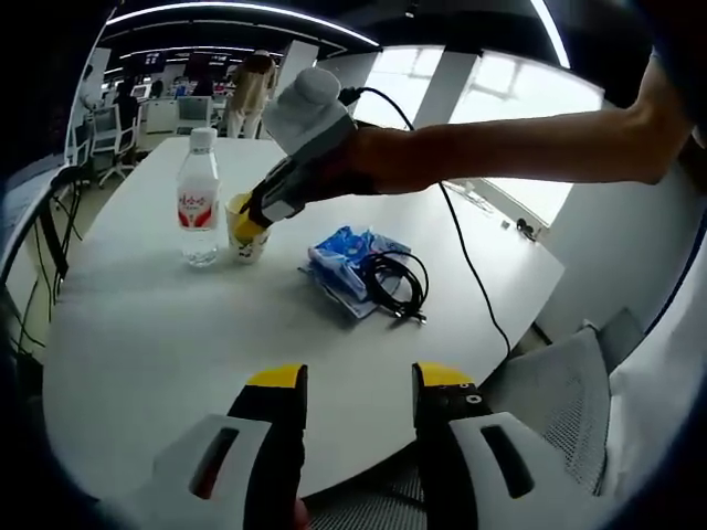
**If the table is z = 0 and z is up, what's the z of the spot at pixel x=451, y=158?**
8.3 in

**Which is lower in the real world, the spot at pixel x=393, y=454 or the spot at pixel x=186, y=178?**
The spot at pixel x=393, y=454

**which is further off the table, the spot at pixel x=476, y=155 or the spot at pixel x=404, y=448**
The spot at pixel x=476, y=155

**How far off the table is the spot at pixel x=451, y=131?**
9.3 in

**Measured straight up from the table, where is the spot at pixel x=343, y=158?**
6.8 in

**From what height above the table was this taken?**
8.5 in

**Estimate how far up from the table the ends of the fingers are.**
4.2 in

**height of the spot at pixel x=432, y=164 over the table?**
7.8 in

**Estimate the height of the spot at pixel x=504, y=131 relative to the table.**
10.3 in

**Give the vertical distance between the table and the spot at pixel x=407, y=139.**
8.3 in

